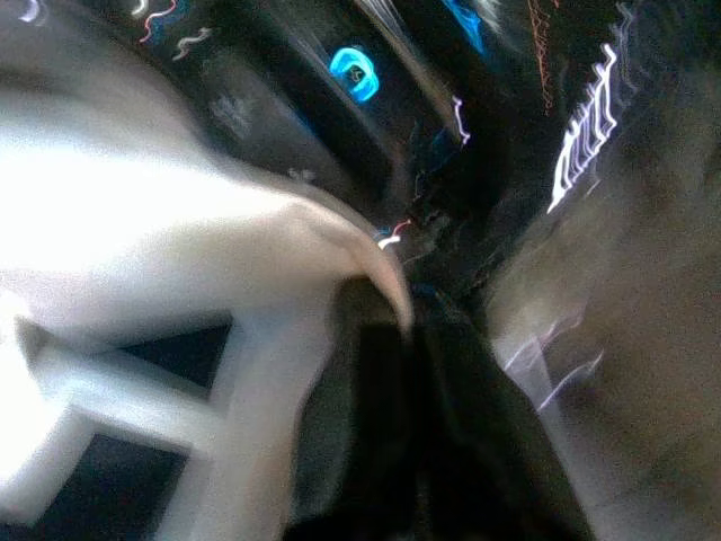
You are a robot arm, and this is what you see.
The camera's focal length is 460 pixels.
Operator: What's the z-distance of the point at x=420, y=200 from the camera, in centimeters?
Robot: About 41.9 centimeters
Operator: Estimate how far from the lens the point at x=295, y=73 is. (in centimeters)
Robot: About 39.8 centimeters
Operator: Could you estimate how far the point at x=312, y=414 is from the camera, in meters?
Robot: About 0.063 meters
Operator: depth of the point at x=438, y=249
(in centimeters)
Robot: About 42.3 centimeters
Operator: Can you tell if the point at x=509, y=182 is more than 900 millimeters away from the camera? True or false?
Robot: False
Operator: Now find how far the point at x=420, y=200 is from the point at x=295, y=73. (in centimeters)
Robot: About 15.8 centimeters
